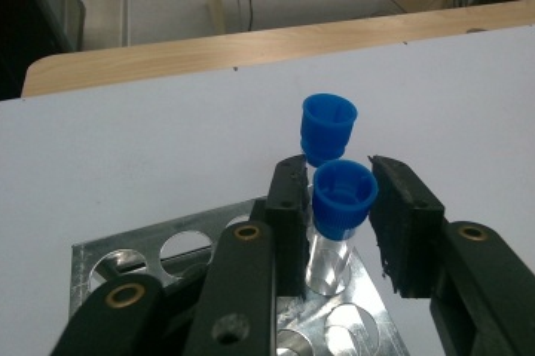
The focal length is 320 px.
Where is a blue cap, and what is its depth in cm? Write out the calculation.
Pixel: (329, 116)
Edges: (312, 164), (335, 95)
Apparent span = sqrt((335 - 312)^2 + (164 - 95)^2) = 73 px
Actual span: about 1.9 cm
Distance = focal length * actual span / apparent span = 320 * 1.9 / 73 = 8.3 cm
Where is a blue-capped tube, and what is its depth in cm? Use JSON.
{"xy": [344, 184], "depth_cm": 7.9}
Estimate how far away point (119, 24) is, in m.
1.67
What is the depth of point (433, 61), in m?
0.35
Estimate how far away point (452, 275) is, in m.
0.07
